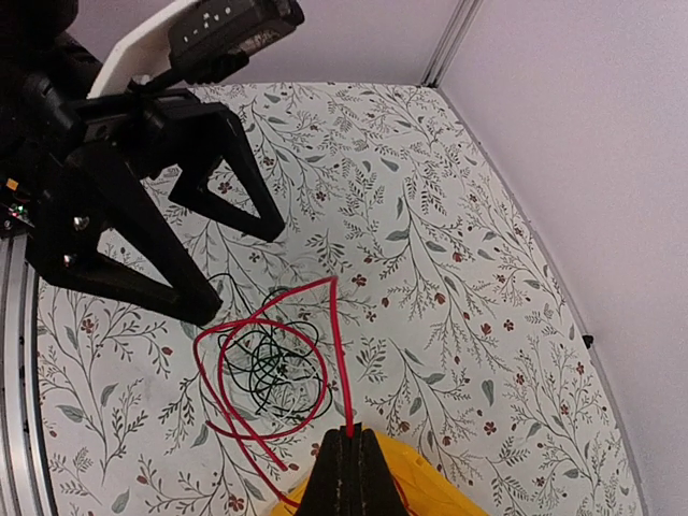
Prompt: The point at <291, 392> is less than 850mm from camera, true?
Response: yes

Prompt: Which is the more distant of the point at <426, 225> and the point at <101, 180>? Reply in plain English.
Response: the point at <426, 225>

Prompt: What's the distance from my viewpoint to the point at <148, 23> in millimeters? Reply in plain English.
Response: About 112mm from the camera.

